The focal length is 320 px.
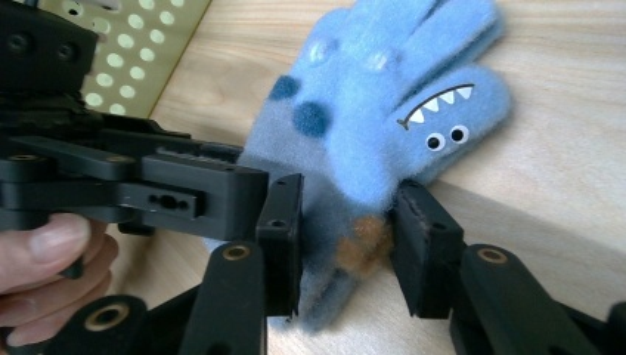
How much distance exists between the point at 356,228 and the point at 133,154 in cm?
10.6

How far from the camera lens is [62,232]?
10.9 cm

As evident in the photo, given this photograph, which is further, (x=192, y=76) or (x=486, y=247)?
(x=192, y=76)

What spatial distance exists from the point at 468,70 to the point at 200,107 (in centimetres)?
16.5

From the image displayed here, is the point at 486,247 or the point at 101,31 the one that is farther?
the point at 101,31

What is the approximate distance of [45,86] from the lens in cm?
14.1

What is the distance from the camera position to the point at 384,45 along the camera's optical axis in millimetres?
115

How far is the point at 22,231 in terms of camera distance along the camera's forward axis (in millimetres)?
105

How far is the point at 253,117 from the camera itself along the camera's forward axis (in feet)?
0.571

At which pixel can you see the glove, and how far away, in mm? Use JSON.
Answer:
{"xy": [384, 104], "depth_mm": 109}

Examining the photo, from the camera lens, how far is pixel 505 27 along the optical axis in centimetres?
10.9

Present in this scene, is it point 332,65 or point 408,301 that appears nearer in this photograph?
point 408,301

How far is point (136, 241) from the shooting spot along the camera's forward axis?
0.206 meters

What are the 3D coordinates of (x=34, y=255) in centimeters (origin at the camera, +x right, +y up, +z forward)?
(-9.3, -2.6, 10.7)

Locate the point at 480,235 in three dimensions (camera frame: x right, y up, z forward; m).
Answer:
(0.050, -0.017, 0.094)

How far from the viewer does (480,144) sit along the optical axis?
10.2 centimetres

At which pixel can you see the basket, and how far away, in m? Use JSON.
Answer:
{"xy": [139, 45], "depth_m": 0.224}

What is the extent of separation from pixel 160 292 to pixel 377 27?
0.554ft

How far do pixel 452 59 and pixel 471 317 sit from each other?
83mm
